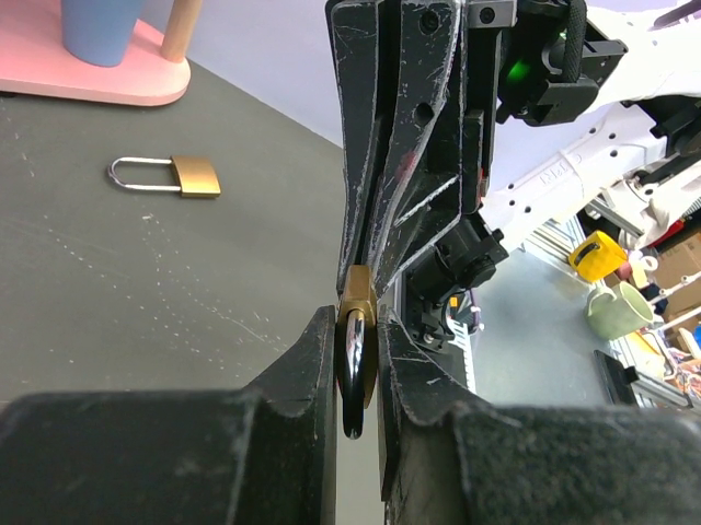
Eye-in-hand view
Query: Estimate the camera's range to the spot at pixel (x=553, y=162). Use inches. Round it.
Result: 19 in
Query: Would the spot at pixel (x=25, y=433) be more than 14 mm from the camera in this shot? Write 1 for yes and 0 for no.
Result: 1
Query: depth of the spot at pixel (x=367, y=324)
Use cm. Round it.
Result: 12 cm
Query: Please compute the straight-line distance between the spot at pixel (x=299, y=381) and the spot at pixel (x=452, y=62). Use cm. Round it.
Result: 14 cm
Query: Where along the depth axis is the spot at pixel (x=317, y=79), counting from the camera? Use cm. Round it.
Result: 70 cm
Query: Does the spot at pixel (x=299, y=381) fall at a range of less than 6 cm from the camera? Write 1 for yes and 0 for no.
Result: 0
